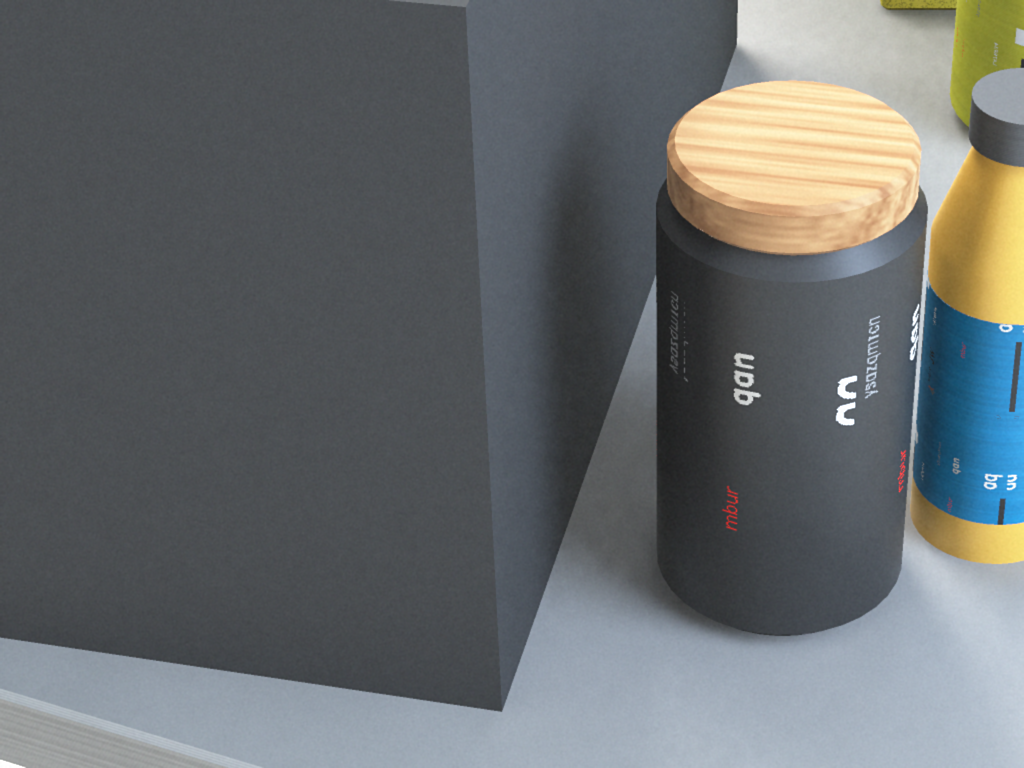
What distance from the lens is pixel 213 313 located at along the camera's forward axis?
65.0 centimetres

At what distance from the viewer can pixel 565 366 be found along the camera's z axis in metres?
0.741

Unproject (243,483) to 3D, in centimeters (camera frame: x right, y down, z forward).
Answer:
(-7.1, 2.6, 68.2)

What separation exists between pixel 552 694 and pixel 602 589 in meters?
0.046

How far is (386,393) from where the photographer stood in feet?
2.138

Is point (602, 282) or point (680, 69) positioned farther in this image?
point (680, 69)

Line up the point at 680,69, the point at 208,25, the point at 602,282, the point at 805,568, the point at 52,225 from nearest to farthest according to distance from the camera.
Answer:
the point at 208,25 < the point at 52,225 < the point at 805,568 < the point at 602,282 < the point at 680,69

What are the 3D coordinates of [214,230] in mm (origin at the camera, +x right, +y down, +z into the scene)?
(-74, -38, 634)

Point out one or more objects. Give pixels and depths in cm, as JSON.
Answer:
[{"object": "jar", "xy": [786, 354], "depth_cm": 66.4}]

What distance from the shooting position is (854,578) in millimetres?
716

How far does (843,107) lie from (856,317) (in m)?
0.059

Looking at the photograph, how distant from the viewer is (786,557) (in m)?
0.705

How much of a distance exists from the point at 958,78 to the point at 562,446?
27.1cm

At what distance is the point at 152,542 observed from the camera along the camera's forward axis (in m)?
0.704

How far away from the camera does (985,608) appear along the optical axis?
0.737m

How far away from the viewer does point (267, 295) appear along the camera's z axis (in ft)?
2.107

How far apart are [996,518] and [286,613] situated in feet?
0.679
